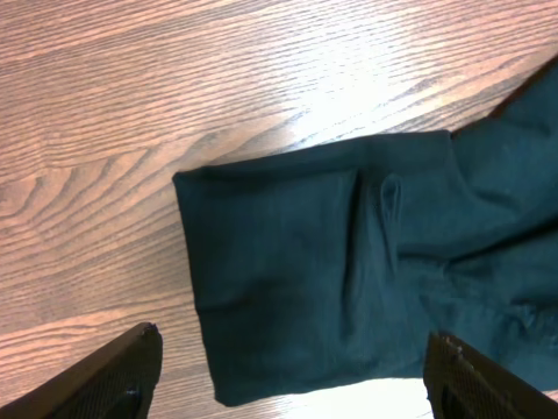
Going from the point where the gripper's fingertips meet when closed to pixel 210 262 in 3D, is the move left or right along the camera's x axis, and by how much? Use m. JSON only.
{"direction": "left", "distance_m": 0.060}

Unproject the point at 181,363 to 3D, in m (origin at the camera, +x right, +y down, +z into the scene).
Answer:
(-0.087, 0.138, 0.340)

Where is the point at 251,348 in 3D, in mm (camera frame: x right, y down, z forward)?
(-23, 118, 321)

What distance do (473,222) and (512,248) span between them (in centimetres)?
4.1

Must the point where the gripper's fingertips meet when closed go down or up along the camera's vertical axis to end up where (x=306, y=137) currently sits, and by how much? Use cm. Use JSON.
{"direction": "up", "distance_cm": 9.3}

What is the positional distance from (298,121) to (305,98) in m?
0.02

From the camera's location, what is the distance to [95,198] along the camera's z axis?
1.046 feet

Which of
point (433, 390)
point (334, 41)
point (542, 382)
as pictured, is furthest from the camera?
point (542, 382)

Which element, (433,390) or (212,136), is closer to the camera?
(433,390)

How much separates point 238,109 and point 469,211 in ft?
0.67

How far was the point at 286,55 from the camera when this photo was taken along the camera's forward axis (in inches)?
11.82

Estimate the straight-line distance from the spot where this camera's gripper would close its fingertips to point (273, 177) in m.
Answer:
0.23

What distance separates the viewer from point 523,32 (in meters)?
0.29

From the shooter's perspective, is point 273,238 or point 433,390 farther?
point 273,238

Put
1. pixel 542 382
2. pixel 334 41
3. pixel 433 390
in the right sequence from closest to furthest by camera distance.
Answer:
pixel 433 390 → pixel 334 41 → pixel 542 382

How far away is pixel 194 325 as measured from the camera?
0.34 metres

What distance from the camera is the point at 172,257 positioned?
326 mm

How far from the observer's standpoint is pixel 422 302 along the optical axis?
1.040 ft

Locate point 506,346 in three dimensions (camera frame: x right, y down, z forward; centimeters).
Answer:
(19.8, 11.9, 31.8)

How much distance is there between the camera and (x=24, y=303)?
332 millimetres

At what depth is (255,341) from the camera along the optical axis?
1.052 ft

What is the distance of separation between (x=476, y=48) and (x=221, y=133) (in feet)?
0.71

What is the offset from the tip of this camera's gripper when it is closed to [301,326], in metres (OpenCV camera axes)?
(0.016, 0.064, 0.221)

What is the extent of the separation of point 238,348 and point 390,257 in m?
0.15

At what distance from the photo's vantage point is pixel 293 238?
316mm

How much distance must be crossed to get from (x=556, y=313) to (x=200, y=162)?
0.32 m

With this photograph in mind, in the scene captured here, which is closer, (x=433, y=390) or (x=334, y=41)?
(x=433, y=390)
